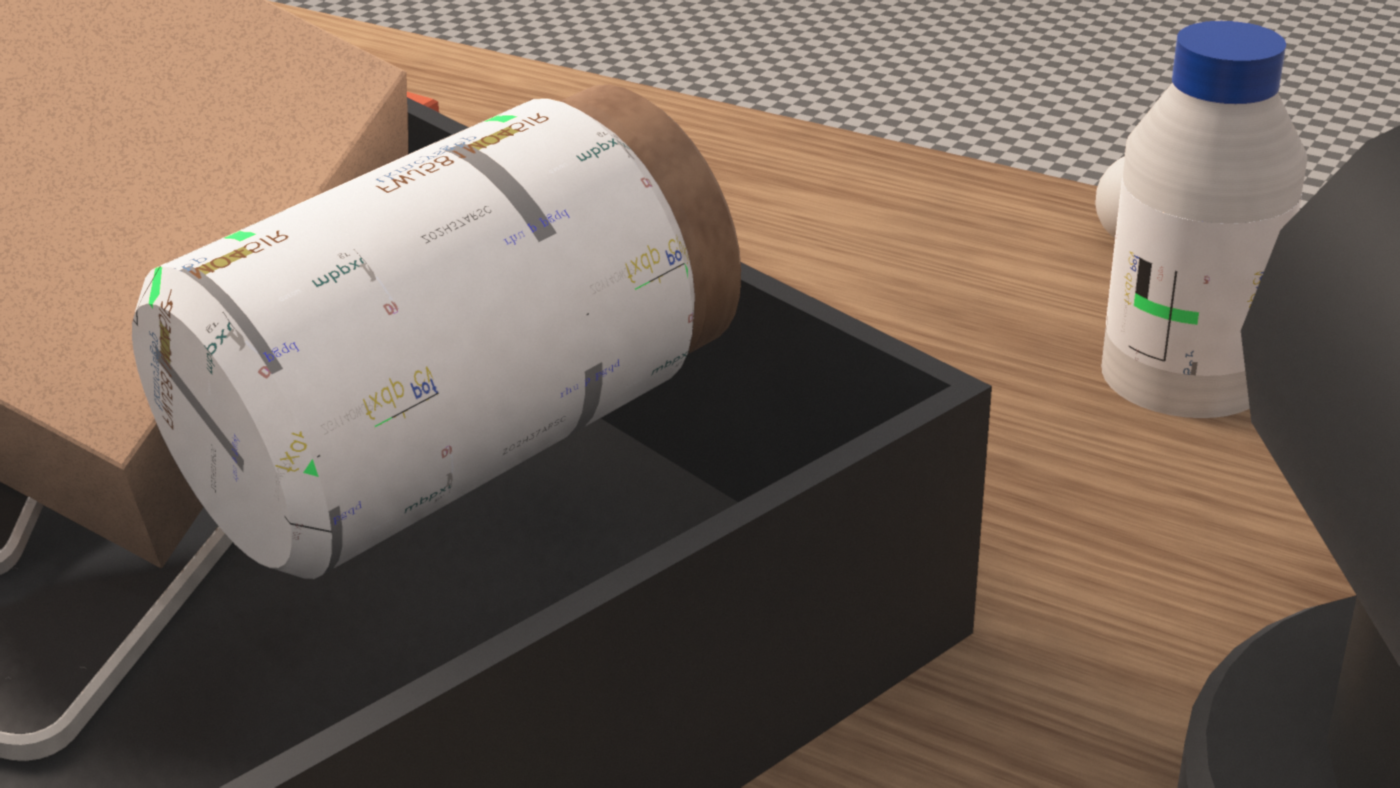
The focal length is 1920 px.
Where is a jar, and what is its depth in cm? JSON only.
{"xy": [434, 322], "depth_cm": 40.5}
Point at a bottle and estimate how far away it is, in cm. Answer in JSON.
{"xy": [1200, 222], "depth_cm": 54.5}
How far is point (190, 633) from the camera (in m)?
0.494
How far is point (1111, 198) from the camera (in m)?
0.656
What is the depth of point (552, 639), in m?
0.380
